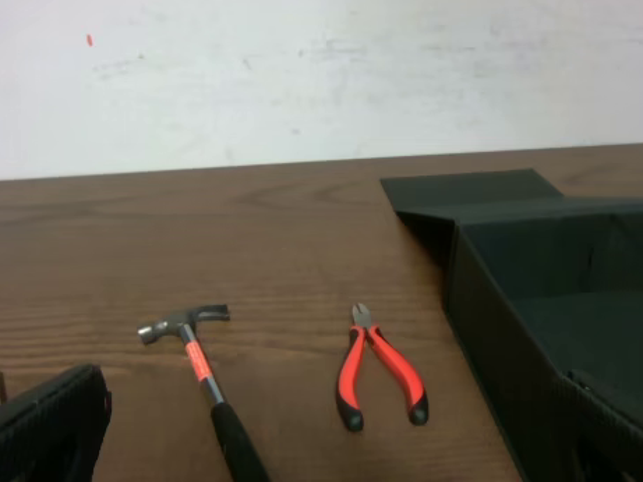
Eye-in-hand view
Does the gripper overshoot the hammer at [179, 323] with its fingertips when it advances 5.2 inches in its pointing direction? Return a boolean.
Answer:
False
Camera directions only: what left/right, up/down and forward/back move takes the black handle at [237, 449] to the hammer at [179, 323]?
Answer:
2.5 inches left / 2.1 inches up / 3.5 inches forward
